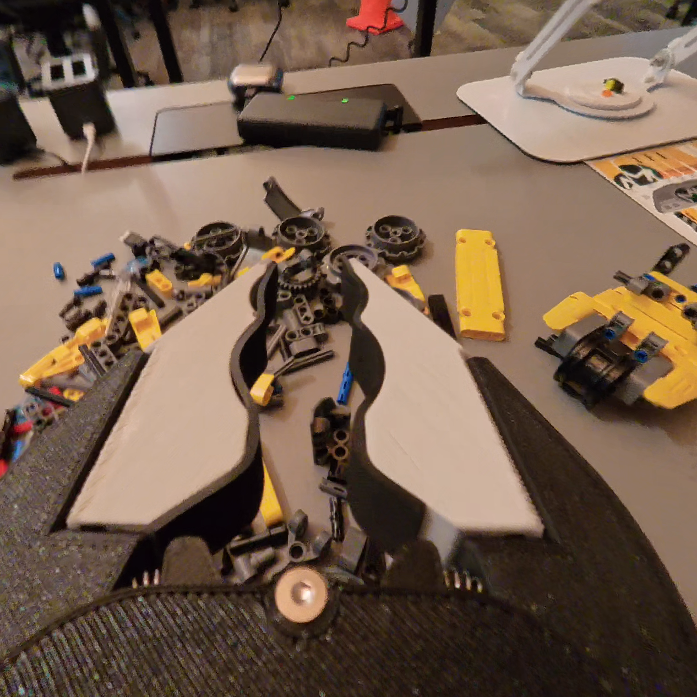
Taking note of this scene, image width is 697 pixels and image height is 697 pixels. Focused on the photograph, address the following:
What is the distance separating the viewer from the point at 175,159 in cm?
38.0

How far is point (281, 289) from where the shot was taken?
259 mm

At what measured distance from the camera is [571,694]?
50 millimetres

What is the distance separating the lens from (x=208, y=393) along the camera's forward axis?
0.275 ft

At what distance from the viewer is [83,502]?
0.212 ft

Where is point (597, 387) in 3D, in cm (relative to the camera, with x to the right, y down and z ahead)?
(10.9, 1.6, 21.1)

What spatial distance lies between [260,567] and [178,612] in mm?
136

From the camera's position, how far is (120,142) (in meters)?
0.39

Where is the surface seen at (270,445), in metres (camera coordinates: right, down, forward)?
(-0.039, 0.044, 0.210)

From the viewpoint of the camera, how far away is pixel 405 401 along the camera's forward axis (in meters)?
0.09

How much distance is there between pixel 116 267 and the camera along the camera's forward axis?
283 mm

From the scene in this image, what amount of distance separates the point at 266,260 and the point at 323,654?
236 millimetres

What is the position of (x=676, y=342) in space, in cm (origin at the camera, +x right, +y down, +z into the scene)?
(15.8, -0.5, 23.3)

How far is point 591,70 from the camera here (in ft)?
1.52
